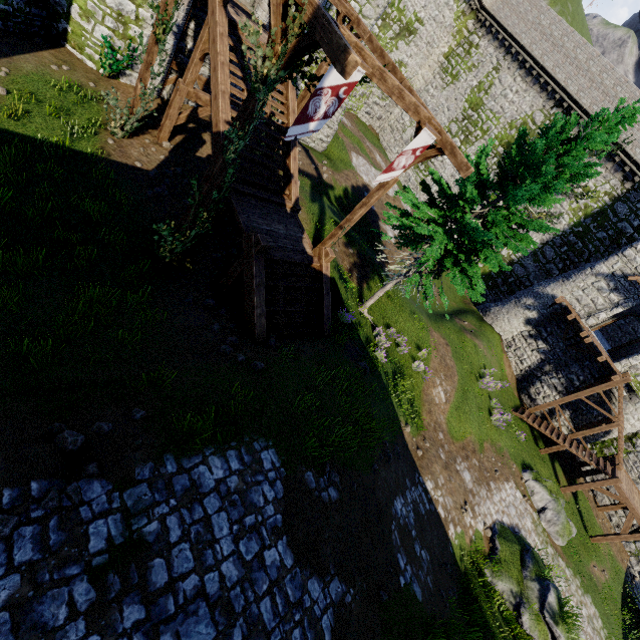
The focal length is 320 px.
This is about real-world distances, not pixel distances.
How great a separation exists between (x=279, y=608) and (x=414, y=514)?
668 centimetres

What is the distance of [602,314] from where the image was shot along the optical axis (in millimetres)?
21859

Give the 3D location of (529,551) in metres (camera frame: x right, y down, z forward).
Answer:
(9.19, 10.15, 14.09)

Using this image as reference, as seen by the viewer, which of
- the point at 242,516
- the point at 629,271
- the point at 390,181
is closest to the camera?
the point at 242,516

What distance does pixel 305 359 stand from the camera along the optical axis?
31.9 ft

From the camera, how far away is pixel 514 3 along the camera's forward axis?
2693 centimetres

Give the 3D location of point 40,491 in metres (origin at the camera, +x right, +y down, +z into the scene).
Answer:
(-3.44, 2.11, 3.96)

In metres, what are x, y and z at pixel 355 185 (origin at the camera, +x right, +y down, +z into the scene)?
(2.71, -10.22, 24.27)

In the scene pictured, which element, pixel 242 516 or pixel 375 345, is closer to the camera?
pixel 242 516

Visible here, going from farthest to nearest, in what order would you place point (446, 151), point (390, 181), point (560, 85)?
1. point (560, 85)
2. point (390, 181)
3. point (446, 151)

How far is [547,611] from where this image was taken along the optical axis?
485 inches

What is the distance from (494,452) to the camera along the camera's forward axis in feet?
59.4

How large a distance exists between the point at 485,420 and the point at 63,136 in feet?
76.1

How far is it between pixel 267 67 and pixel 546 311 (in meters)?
25.7

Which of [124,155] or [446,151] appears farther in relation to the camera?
[124,155]

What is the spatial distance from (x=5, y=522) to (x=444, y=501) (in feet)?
43.7

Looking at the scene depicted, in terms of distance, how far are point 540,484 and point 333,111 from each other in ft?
71.7

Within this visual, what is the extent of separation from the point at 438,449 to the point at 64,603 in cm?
1387

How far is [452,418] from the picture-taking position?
53.9 feet

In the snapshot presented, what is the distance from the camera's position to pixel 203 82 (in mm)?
14789

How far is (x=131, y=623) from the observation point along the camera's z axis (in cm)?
368

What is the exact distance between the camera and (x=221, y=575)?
4.51m

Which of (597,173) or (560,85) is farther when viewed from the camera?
(560,85)
